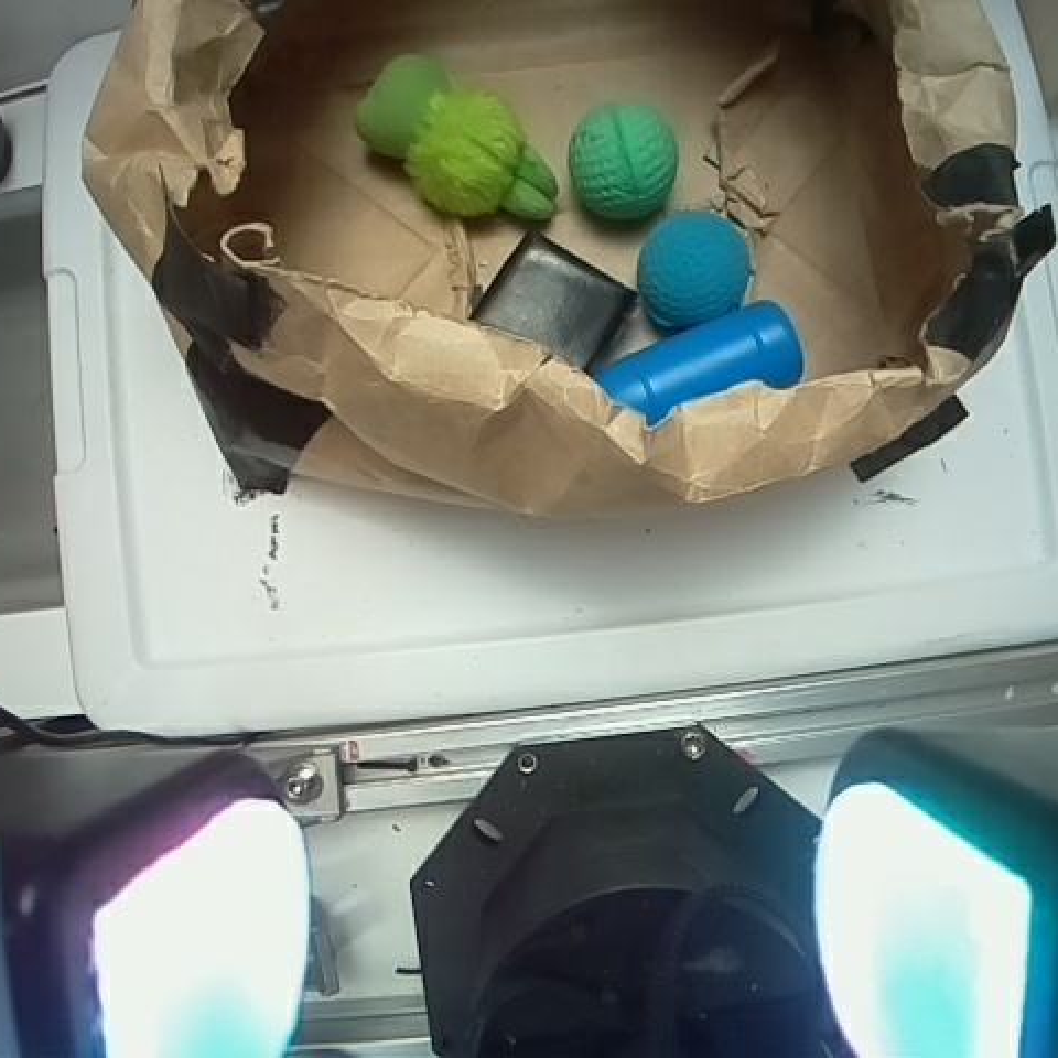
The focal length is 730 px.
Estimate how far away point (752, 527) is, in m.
0.280
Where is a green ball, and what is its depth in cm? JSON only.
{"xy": [622, 162], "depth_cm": 25.3}
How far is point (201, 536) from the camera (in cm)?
28.3
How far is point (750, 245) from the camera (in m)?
0.279
